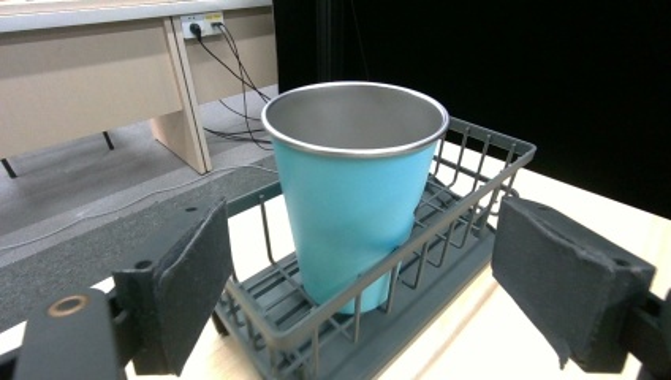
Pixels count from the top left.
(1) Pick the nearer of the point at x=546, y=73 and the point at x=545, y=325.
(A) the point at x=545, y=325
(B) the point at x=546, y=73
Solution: (A) the point at x=545, y=325
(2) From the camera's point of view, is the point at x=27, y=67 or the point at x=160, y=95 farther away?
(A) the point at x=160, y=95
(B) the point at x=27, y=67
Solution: (A) the point at x=160, y=95
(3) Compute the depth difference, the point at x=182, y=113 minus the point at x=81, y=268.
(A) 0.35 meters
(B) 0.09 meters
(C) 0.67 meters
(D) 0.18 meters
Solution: (A) 0.35 meters
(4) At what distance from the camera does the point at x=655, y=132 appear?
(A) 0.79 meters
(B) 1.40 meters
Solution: (A) 0.79 meters
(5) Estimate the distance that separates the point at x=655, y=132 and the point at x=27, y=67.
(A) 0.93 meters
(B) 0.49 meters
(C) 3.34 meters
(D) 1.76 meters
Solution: (D) 1.76 meters
